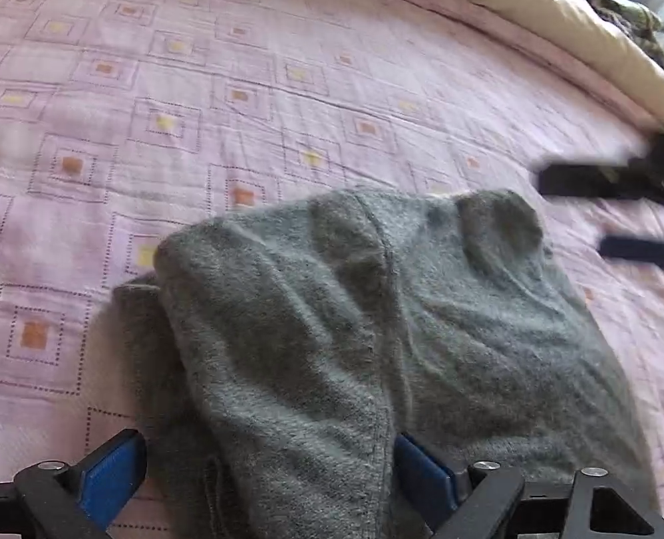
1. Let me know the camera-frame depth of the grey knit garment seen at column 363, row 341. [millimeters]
around 165 mm
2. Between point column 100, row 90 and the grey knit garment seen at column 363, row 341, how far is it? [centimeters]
around 19.5 cm
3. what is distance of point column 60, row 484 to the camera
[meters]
around 0.079 m
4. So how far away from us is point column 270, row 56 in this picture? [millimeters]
around 320 mm
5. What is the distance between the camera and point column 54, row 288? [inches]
around 6.5 in
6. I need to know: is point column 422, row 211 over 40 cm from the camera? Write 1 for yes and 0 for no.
0
